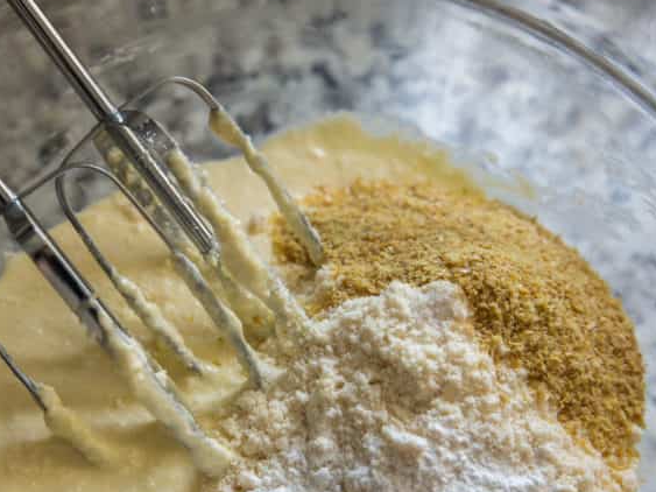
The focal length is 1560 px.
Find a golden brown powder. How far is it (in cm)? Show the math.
Position in the image: (499, 292)
Opposite edges: (321, 191), (642, 388)
Size in the image = √((642 - 321)² + (388 - 191)²) = 377 px
Real size ≈ 9.8 cm
Distance = focal length × real size / size in the image = 1560 × 9.8 / 377 = 40.6 cm
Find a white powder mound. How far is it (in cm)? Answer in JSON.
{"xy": [418, 476], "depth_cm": 37.4}
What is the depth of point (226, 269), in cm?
40.8
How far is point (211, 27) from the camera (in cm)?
45.5
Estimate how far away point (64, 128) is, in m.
0.450
